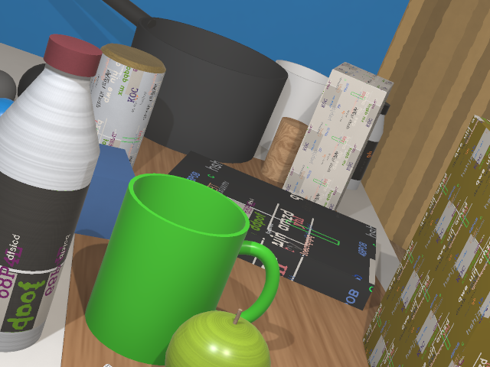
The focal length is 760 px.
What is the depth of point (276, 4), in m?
1.17
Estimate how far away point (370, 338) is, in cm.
62.0
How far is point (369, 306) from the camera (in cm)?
70.4
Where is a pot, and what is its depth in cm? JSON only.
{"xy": [206, 90], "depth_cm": 87.4}
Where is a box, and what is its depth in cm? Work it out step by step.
Pixel: (338, 134)
Opposite edges: (310, 199), (365, 70)
Size in the image = sqrt((365 - 310)^2 + (199 - 70)^2) = 140 px
Physical size ≈ 16.1 cm
Distance from the camera = focal length * physical size / size in the image = 760 * 16.1 / 140 = 87.4 cm
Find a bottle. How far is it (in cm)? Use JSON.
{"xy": [44, 184], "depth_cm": 42.0}
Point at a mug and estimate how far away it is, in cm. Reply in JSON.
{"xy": [169, 264], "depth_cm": 47.4}
